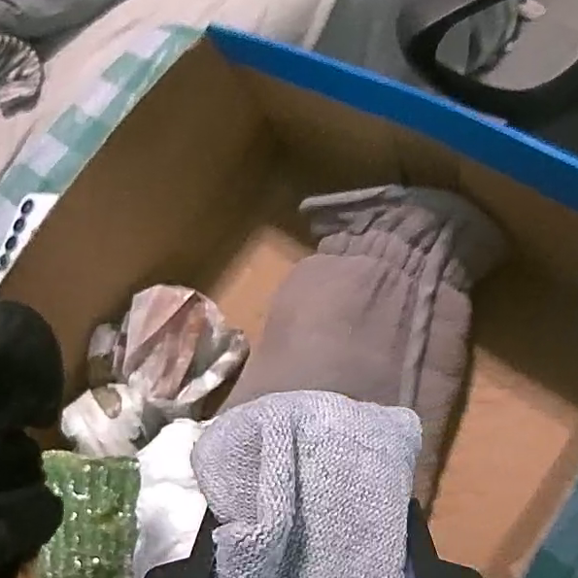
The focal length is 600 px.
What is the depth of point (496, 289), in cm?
27.9
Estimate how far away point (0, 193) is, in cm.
41.1
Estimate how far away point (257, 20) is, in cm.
75.4
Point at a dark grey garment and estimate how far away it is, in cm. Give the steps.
Pixel: (372, 320)
Opposite edges: (279, 287), (467, 359)
Apparent size = √((467 - 279)² + (359 - 287)²) = 201 px
Actual size ≈ 8.6 cm
Distance from the camera = focal length × actual size / apparent size = 600 × 8.6 / 201 = 25.7 cm
